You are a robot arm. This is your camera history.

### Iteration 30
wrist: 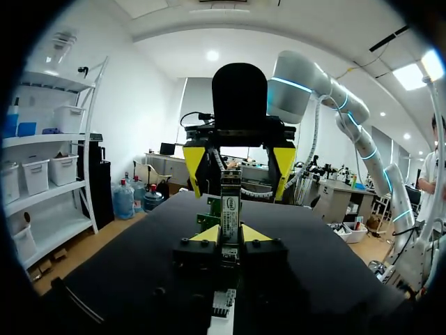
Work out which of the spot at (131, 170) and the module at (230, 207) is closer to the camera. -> The module at (230, 207)
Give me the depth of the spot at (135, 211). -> 1.60 m
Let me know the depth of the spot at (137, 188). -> 1.64 m
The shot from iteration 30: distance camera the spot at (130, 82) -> 1.56 m
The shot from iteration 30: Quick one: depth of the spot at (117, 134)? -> 1.65 m

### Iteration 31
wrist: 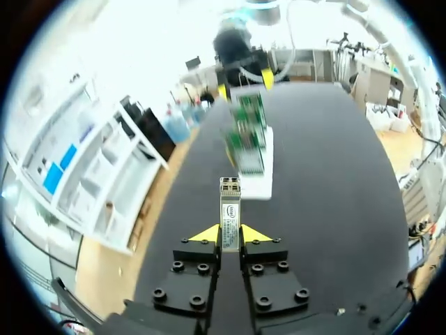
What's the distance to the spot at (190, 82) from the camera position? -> 2.79 m
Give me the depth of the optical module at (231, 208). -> 0.10 m
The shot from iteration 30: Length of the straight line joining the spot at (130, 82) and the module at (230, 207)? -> 2.54 m
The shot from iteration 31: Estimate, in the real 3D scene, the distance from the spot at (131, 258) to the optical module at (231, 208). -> 1.62 m

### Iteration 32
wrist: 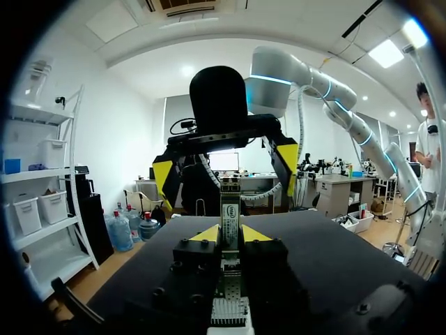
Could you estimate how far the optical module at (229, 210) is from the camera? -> 0.10 m
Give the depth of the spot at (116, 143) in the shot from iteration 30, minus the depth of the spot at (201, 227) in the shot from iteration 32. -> 1.13 m

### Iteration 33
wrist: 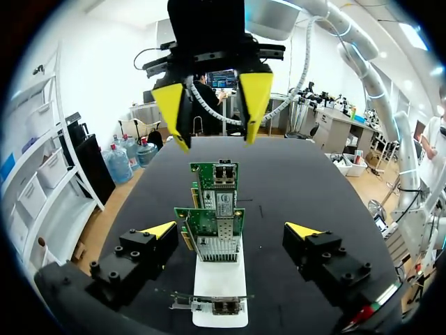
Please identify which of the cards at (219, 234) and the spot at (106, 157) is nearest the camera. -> The cards at (219, 234)

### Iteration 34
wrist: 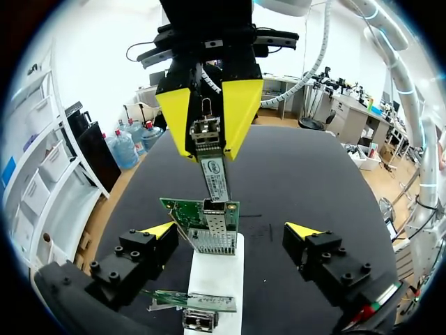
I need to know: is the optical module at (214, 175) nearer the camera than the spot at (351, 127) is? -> Yes
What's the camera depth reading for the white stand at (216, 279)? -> 0.17 m
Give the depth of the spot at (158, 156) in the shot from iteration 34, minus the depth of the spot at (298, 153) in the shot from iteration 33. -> -0.13 m
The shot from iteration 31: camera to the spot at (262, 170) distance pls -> 0.31 m
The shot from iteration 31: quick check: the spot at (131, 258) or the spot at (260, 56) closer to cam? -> The spot at (260, 56)
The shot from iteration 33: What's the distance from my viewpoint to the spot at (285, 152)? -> 0.53 m
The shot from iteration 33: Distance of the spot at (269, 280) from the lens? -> 0.18 m
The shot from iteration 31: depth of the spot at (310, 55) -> 1.77 m
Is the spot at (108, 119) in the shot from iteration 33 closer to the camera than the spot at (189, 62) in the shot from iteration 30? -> Yes
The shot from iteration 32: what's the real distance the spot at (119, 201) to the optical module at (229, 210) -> 2.53 m
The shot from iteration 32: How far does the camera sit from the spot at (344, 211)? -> 1.57 m
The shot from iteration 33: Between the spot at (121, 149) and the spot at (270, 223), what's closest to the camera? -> The spot at (270, 223)
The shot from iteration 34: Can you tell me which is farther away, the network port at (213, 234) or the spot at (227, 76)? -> The network port at (213, 234)
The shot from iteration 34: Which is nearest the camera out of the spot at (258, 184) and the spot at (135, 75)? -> The spot at (258, 184)
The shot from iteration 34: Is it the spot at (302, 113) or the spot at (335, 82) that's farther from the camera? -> The spot at (302, 113)
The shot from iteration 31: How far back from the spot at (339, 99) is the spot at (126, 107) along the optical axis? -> 0.82 m
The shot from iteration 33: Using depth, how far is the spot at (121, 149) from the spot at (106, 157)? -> 0.22 m
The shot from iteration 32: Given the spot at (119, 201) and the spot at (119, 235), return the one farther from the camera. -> The spot at (119, 201)
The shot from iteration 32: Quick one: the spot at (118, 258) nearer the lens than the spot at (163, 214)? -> Yes
